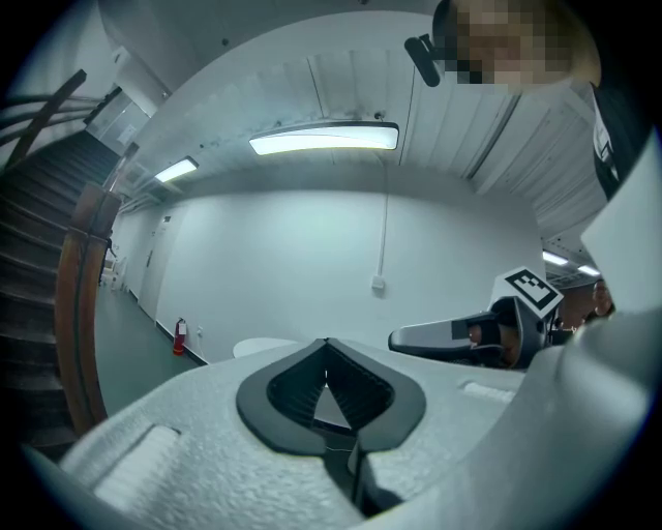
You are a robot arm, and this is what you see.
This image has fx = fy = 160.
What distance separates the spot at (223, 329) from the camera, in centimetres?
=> 139.4 cm
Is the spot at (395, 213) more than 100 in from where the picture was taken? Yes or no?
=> no
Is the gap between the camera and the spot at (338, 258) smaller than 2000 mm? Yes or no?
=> yes
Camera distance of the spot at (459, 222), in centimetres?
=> 121.7 cm
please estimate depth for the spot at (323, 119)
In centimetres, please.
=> 112.7 cm
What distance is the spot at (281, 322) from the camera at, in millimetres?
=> 1284 mm
